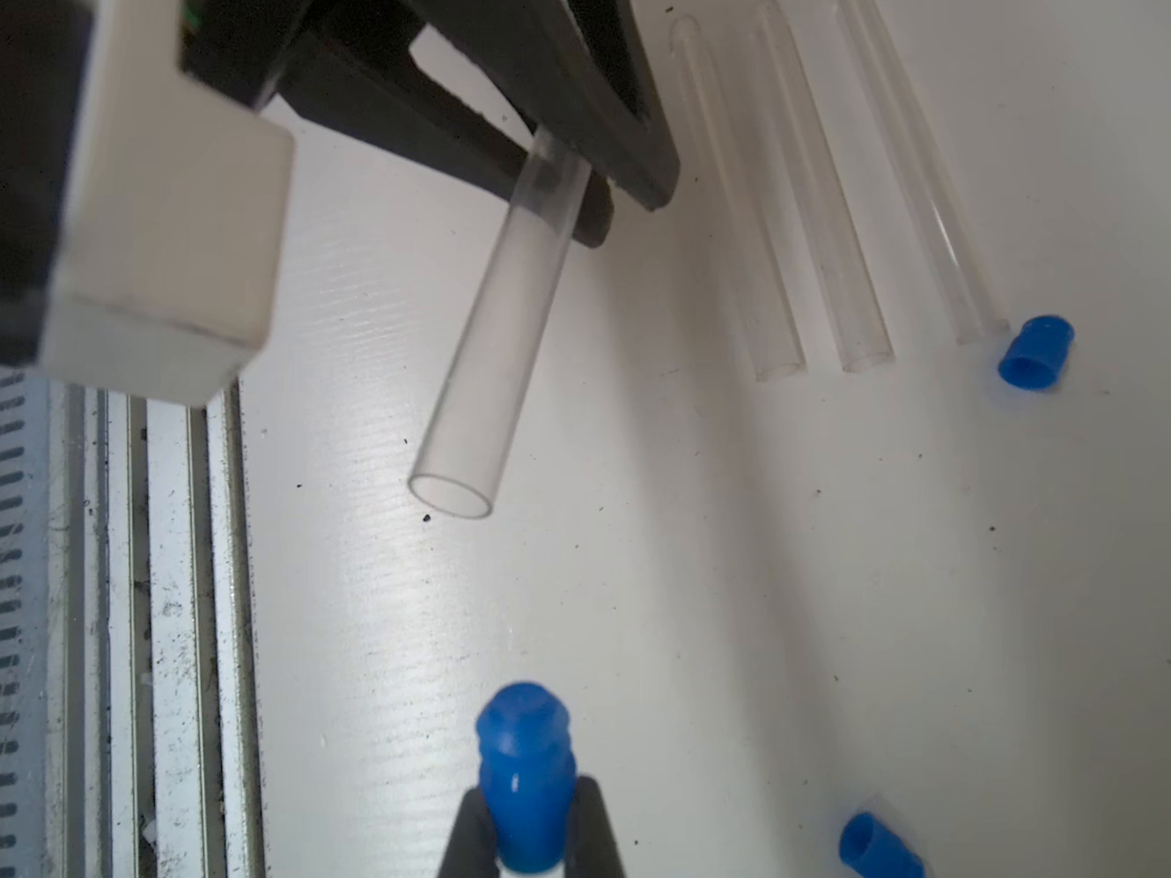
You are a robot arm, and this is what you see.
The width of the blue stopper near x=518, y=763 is 1.5 centimetres.
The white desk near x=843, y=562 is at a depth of 20.3 centimetres.
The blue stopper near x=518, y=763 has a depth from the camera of 8.6 centimetres.
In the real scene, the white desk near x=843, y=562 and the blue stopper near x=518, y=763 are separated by 16.3 centimetres, point to point.
